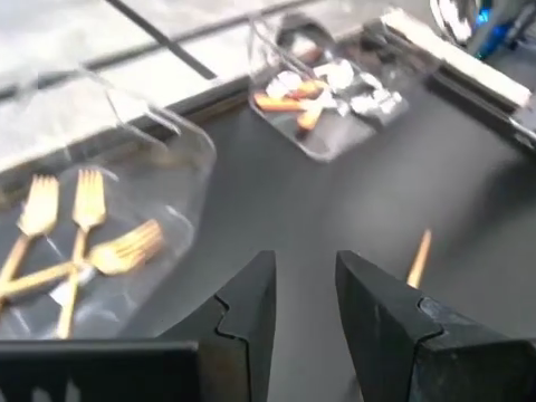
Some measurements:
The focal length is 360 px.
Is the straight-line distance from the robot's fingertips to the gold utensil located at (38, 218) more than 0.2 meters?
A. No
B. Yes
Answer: B
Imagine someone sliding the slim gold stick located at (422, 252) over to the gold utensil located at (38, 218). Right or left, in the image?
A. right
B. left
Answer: B
